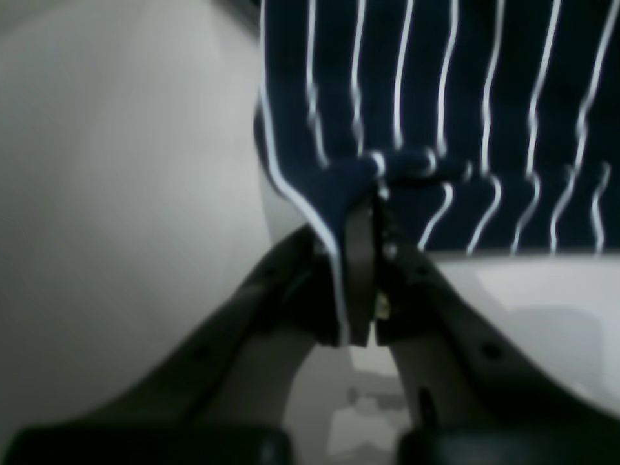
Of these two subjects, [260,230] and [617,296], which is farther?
[260,230]

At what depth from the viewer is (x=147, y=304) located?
25.4cm

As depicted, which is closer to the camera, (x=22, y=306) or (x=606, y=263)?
(x=606, y=263)

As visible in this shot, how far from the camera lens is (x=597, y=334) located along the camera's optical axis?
0.160m

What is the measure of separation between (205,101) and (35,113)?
144mm

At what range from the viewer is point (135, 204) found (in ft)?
0.837

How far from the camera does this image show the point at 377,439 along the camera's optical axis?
197 millimetres

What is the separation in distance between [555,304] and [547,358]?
28mm

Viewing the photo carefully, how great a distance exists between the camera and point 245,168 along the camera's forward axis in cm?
22.8

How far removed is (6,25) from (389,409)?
0.393 m

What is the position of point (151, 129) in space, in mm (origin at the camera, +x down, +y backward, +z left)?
(-69, -251, 106)

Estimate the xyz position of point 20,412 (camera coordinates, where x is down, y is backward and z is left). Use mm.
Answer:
(140, -294, 223)

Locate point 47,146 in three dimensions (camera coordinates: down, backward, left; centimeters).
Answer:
(-6.3, -28.0, 19.1)

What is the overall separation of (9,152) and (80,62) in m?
0.091

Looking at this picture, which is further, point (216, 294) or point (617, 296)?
point (216, 294)

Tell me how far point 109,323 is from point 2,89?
0.201 meters

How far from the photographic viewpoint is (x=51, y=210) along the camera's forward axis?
0.914 ft

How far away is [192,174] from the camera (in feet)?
0.790

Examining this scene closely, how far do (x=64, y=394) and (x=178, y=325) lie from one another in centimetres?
11.4

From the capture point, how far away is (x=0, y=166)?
0.970 ft

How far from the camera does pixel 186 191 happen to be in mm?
242
